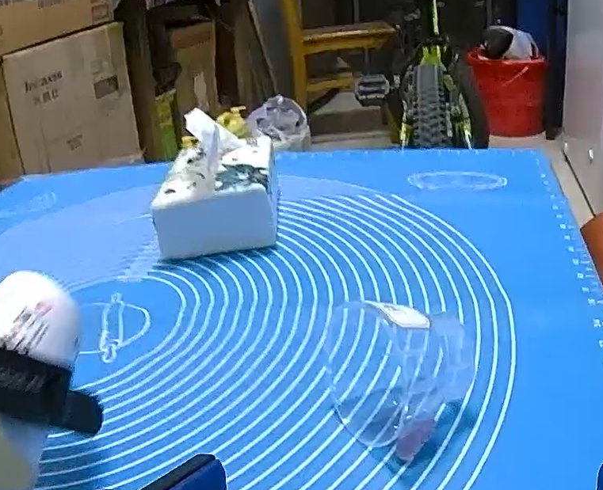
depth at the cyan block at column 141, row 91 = no cyan block visible
